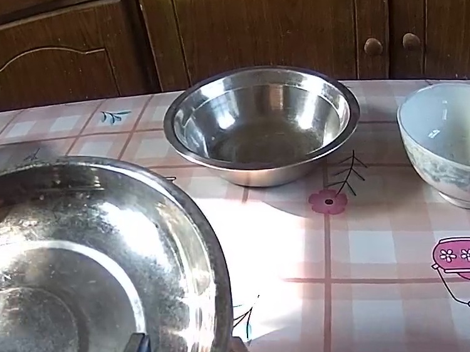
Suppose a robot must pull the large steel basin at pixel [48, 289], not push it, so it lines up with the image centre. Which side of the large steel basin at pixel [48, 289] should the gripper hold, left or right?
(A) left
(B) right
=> B
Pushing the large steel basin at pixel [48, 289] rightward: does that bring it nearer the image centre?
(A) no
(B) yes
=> B
